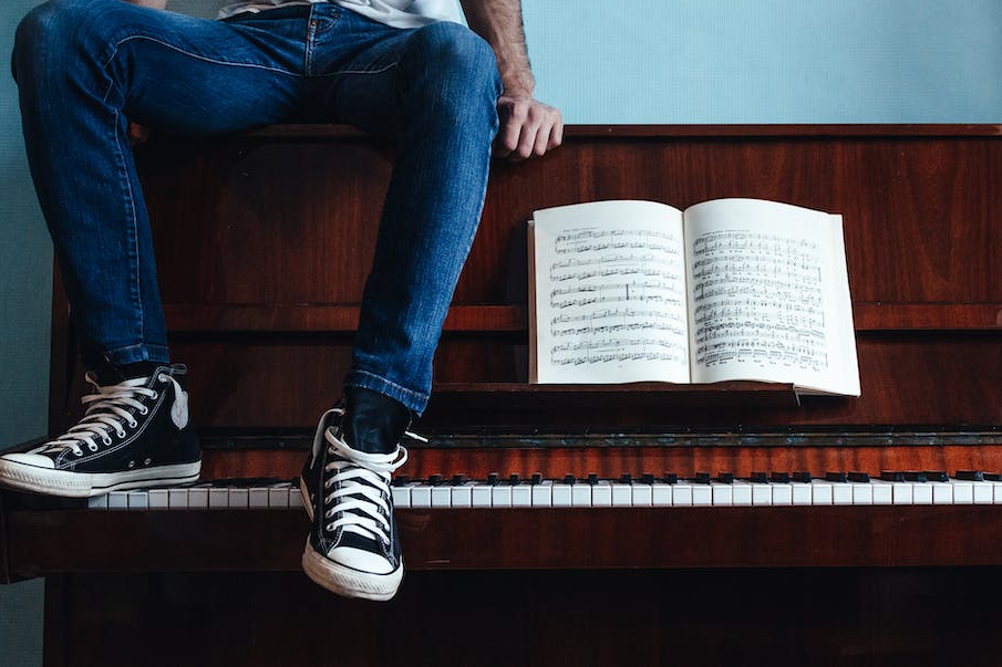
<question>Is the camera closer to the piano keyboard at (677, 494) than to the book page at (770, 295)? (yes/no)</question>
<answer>Yes</answer>
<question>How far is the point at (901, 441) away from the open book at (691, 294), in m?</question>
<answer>Around 0.322 metres</answer>
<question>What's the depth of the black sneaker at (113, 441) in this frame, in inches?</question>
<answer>Around 54.8 inches</answer>
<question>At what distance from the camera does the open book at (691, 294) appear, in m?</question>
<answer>Around 1.596 metres</answer>
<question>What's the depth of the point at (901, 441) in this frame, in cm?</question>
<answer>Around 158.5 centimetres</answer>
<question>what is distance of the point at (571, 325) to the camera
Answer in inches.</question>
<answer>Around 62.0 inches</answer>
